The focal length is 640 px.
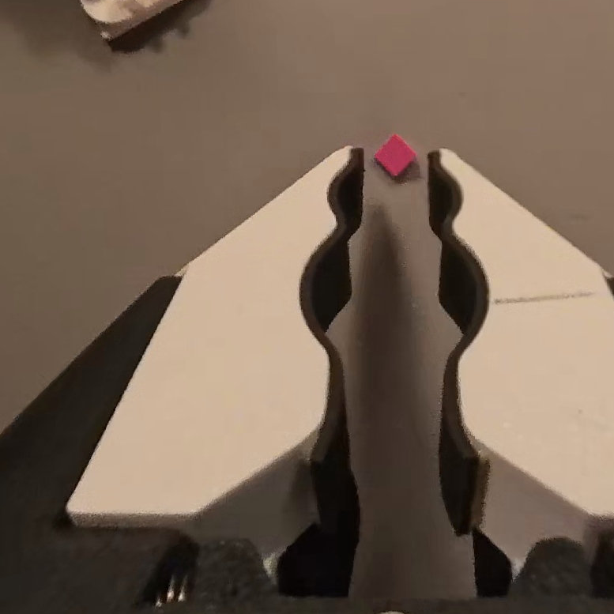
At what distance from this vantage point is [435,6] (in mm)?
153

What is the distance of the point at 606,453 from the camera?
6.9 cm

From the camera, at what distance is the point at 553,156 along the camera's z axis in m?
0.155

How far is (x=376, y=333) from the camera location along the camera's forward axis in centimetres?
16.9

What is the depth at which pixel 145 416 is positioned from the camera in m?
0.081

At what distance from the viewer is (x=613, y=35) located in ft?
0.485

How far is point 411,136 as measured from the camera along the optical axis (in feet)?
0.524

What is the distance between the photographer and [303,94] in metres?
0.162

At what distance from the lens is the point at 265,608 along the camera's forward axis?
0.059 metres
